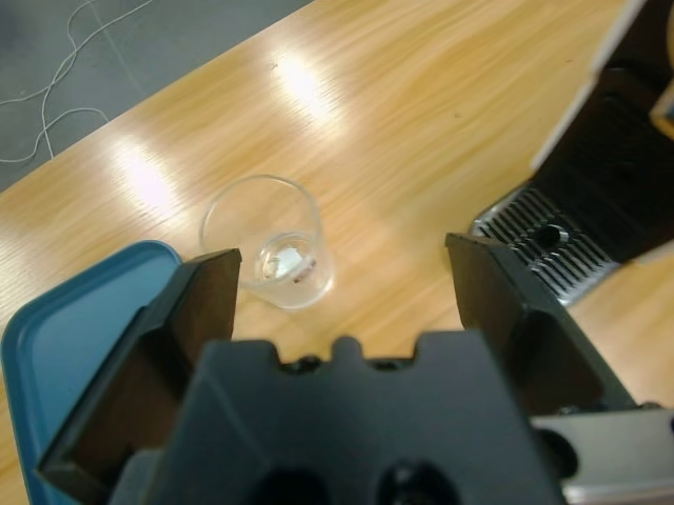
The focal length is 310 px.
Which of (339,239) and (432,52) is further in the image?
(432,52)

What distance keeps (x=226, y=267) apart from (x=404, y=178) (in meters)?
0.205

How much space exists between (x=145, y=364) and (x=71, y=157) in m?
0.379

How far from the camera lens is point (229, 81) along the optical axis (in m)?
0.334

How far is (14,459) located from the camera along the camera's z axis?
23.7 centimetres

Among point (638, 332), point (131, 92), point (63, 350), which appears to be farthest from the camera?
point (131, 92)

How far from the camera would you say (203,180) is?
299mm

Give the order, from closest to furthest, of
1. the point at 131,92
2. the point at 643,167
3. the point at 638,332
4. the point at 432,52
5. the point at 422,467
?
1. the point at 422,467
2. the point at 643,167
3. the point at 638,332
4. the point at 432,52
5. the point at 131,92

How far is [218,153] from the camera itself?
307 millimetres

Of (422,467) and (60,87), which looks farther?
(60,87)

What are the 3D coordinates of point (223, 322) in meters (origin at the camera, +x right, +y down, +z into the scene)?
(-0.041, 0.017, 0.107)

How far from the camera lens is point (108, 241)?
29.0 cm

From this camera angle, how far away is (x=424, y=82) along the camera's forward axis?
1.001ft

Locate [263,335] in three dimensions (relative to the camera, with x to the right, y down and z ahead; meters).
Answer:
(-0.063, 0.049, 0.247)

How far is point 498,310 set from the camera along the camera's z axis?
8.9cm

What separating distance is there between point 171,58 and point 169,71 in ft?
0.270

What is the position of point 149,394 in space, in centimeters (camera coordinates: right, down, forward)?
(-4.6, 2.9, 7.3)

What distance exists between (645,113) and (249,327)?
270mm

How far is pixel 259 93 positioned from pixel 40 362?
0.320 meters

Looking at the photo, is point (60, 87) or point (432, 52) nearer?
point (432, 52)

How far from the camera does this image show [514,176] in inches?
10.42

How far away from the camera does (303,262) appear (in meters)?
0.176

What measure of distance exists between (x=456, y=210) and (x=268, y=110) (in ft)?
0.695
